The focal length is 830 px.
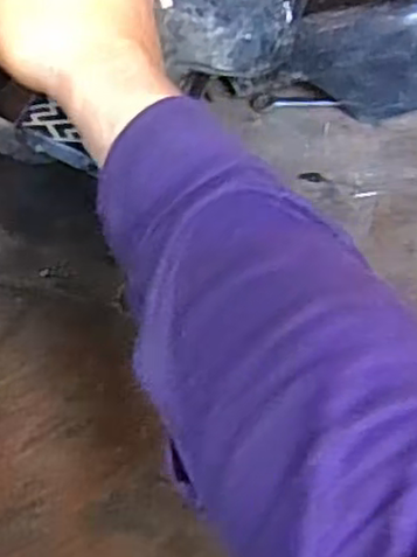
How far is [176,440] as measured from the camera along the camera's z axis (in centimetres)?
30.5

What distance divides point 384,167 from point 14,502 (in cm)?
36.4

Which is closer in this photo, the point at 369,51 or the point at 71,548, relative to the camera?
the point at 71,548

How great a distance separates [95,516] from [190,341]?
13.6 cm

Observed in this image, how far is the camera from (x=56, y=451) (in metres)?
0.434

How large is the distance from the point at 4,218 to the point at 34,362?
0.393 ft

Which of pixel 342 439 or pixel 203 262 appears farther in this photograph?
pixel 203 262

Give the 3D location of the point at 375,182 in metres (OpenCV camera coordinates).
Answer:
(0.126, -0.072, 0.610)

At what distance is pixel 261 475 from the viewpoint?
271 mm

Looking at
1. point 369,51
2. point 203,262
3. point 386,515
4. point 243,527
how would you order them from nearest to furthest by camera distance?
point 386,515 → point 243,527 → point 203,262 → point 369,51

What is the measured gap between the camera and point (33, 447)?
43.5 cm

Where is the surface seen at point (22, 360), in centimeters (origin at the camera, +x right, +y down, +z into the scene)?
(-10.4, 4.5, 48.1)

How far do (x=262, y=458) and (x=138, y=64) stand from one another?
0.177m

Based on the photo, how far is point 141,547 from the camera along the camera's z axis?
38.2 centimetres

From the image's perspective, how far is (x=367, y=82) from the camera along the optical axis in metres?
0.654

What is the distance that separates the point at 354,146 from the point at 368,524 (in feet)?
1.461

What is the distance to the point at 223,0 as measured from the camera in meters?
0.421

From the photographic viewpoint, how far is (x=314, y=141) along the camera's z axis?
66.2 centimetres

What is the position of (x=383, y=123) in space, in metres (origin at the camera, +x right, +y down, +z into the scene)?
(0.147, -0.130, 0.675)

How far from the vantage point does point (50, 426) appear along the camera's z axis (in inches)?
17.52

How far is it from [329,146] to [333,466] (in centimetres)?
43.3

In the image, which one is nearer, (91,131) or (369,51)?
(91,131)

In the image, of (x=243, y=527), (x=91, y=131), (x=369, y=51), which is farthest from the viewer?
(x=369, y=51)
